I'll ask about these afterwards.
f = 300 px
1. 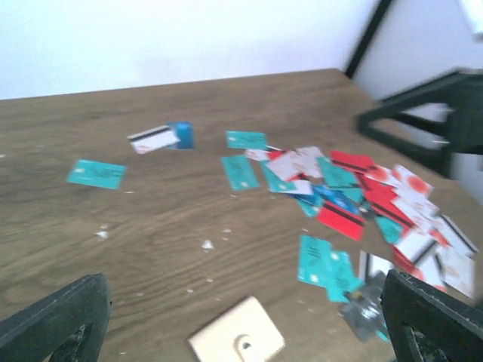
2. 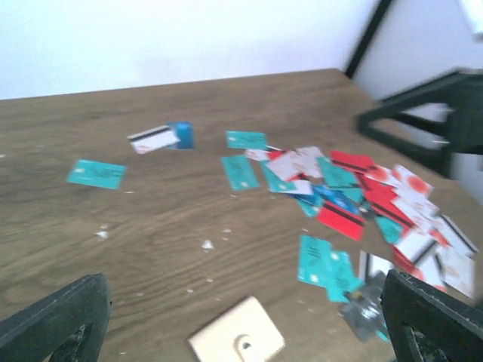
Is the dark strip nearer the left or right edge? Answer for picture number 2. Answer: right
